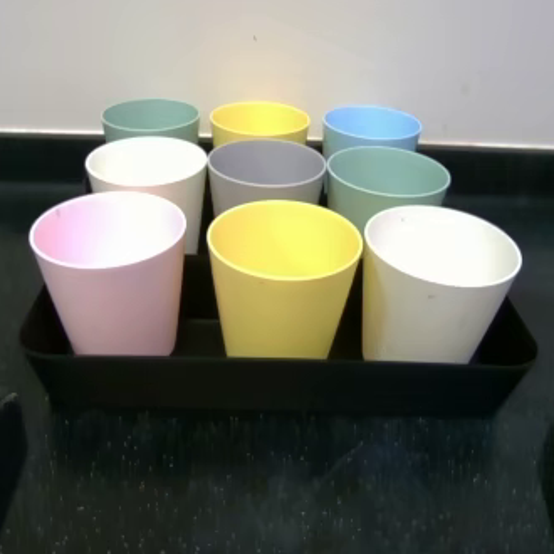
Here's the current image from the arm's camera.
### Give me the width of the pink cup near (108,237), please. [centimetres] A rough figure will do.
7

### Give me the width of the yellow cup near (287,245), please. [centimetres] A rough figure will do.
6

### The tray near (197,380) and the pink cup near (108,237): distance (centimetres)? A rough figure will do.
9

